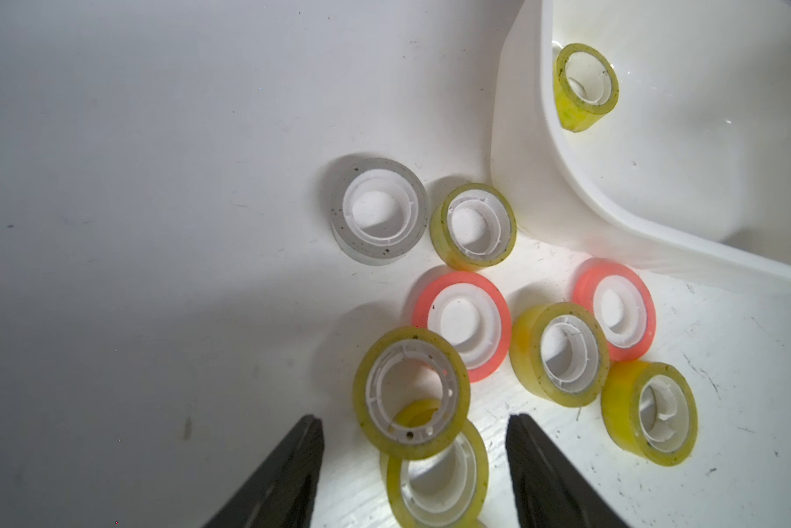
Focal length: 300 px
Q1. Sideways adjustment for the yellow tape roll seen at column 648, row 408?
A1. right by 5.5 in

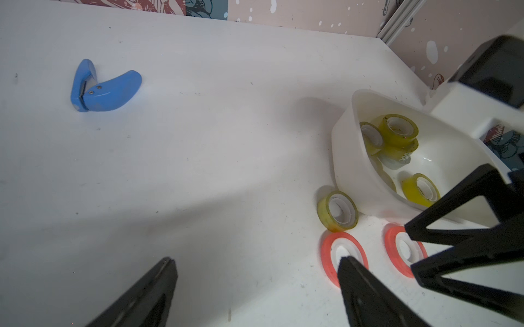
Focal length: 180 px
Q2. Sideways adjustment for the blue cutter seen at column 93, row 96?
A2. left by 6.4 in

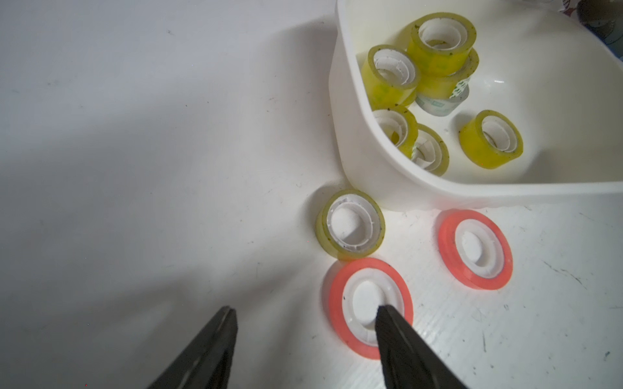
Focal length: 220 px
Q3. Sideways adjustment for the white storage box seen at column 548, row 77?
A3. right by 9.6 in

